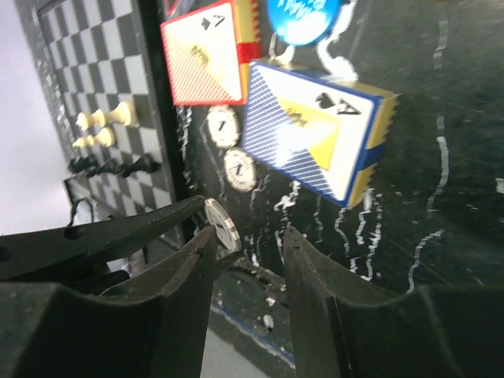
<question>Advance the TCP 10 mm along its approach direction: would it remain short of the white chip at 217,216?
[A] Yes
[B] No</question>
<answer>[A]</answer>
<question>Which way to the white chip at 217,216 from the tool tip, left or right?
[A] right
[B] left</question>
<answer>[B]</answer>
